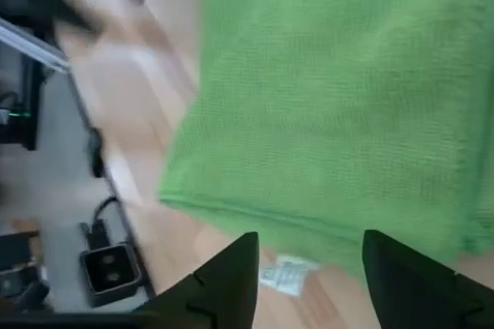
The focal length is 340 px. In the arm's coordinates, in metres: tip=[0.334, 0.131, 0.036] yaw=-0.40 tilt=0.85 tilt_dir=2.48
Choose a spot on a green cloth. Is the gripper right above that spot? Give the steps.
Green cloth: at (367, 124)
Going straight down, the gripper lands at: (384, 220)
Error right in the picture ≈ -0.010 m
Error up in the picture ≈ 0.040 m
Picture right, in the arm's axes = (cos(yaw), sin(yaw)) = (cos(-0.40), sin(-0.40)) = (0.921, -0.389)
Picture up, in the arm's axes = (-sin(yaw), cos(yaw)) = (0.389, 0.921)
Move = error right × picture right + error up × picture up = -0.010 × (0.921, -0.389) + 0.040 × (0.389, 0.921) = (0.006, 0.041) m
New position = tip + move = (0.334, 0.131) + (0.006, 0.041) = (0.340, 0.172) m
Distance to move = √(0.006² + 0.041²) = 0.041 m
Lined up (within 0.02 m)? 0.041 ≥ 0.02, so no
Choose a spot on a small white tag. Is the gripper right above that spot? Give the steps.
Small white tag: at (282, 276)
Going straight down, the gripper lands at: (384, 220)
Error right in the picture ≈ -0.057 m
Error up in the picture ≈ -0.043 m
Picture right, in the arm's axes = (cos(yaw), sin(yaw)) = (cos(-0.40), sin(-0.40)) = (0.921, -0.389)
Picture up, in the arm's axes = (-sin(yaw), cos(yaw)) = (0.389, 0.921)
Move = error right × picture right + error up × picture up = -0.057 × (0.921, -0.389) + (-0.043) × (0.389, 0.921) = (-0.069, -0.017) m
New position = tip + move = (0.334, 0.131) + (-0.069, -0.017) = (0.265, 0.114) m
Distance to move = √((-0.069)² + (-0.017)²) = 0.071 m
Lined up (within 0.02 m)? 0.071 ≥ 0.02, so no
